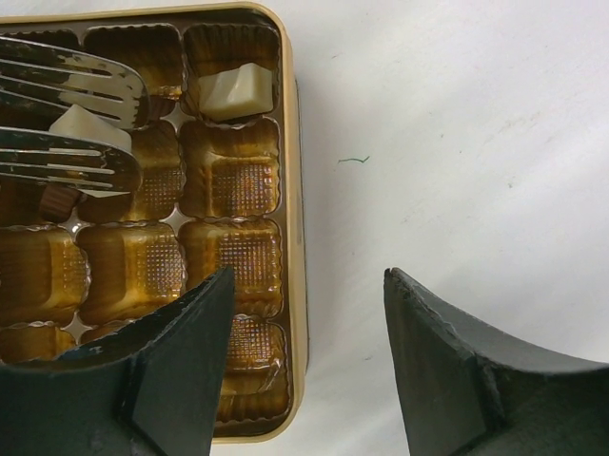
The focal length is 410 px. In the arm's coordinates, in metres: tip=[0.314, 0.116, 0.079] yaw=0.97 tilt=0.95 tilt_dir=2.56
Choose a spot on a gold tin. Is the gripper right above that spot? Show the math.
Gold tin: pixel (35, 284)
Spot straight below the gripper: (311, 268)
Error right in the picture ≈ -0.129 m
Error up in the picture ≈ -0.007 m
Picture right, in the arm's axes = (cos(yaw), sin(yaw)) = (cos(0.97), sin(0.97)) = (0.565, 0.825)
Picture up, in the arm's axes = (-sin(yaw), cos(yaw)) = (-0.825, 0.565)
Move = error right × picture right + error up × picture up = -0.129 × (0.565, 0.825) + (-0.007) × (-0.825, 0.565) = (-0.067, -0.110) m
Target = tip + move = (0.314, 0.116) + (-0.067, -0.110) = (0.247, 0.006) m
Distance to move = √((-0.067)² + (-0.110)²) = 0.129 m
Lined up (within 0.02 m)? 0.129 ≥ 0.02, so no
